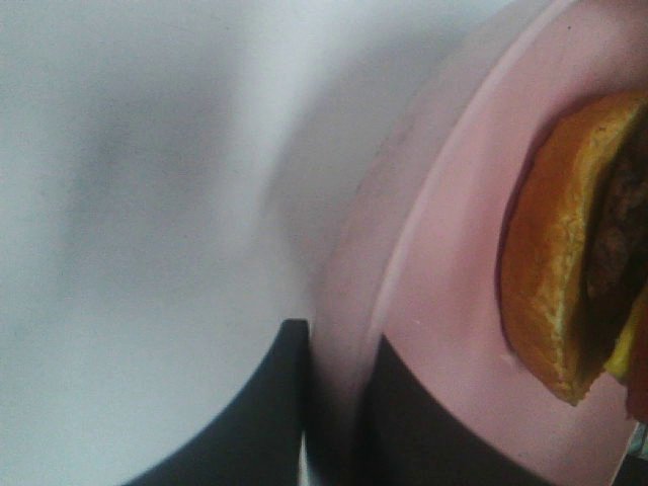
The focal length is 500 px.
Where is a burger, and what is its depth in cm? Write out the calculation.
Pixel: (567, 254)
Opposite edges: (573, 111), (573, 405)
Size in the image = 405 − 111 = 294 px
Actual size ≈ 8.7 cm
Depth = focal length × actual size ÷ size in the image = 500 × 8.7 ÷ 294 = 14.8 cm
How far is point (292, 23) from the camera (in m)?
0.171
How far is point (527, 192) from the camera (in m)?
0.153
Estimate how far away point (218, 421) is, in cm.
7.5
